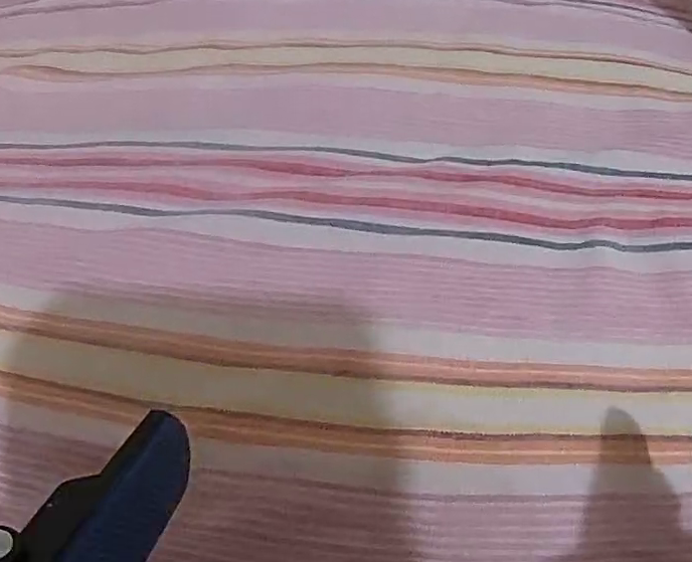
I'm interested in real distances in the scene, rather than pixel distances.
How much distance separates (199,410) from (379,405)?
0.042 m

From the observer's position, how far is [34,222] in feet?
0.598

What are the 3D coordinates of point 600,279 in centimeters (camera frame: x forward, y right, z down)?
(15.5, 6.7, 0.0)

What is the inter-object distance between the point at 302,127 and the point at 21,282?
0.103 m

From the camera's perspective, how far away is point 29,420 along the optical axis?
5.55 inches

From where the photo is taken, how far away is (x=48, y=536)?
7.4 cm

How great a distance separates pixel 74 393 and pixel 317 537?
71 mm

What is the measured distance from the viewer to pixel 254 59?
228 mm

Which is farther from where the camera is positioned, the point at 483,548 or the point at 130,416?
the point at 130,416

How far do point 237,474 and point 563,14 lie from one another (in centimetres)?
22.4

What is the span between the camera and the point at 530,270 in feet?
0.520

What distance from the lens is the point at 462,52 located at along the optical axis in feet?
0.728

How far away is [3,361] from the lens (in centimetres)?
15.1

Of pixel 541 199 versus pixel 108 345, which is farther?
pixel 541 199

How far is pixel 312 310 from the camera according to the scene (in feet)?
0.513

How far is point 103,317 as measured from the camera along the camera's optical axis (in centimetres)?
15.9

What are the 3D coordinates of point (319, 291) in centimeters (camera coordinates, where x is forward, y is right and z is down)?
(16.0, -0.7, 0.3)

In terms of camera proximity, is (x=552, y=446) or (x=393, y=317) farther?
(x=393, y=317)

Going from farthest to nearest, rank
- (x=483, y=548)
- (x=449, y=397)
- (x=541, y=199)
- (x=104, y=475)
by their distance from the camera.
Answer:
(x=541, y=199) → (x=449, y=397) → (x=483, y=548) → (x=104, y=475)

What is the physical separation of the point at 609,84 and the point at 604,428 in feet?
0.450

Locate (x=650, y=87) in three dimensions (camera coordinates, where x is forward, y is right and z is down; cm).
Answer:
(20.4, 11.3, -7.2)

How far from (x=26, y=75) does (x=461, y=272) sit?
208 millimetres

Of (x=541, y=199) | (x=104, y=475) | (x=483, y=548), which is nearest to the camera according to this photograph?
(x=104, y=475)
